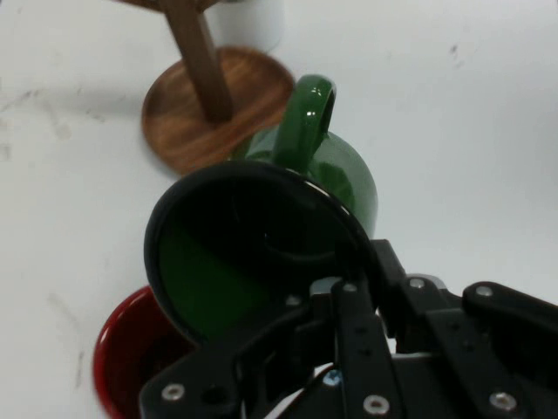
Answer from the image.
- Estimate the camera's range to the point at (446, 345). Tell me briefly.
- Roughly 0.113m from the viewpoint.
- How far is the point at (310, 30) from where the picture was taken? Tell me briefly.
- 0.523m, roughly.
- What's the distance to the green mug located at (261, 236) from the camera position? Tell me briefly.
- About 0.248m.
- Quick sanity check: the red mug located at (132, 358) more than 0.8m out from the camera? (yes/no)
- no
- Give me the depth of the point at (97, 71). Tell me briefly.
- Approximately 0.535m.
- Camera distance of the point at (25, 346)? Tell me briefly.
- 0.423m, roughly.
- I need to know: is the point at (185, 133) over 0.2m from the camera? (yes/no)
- yes
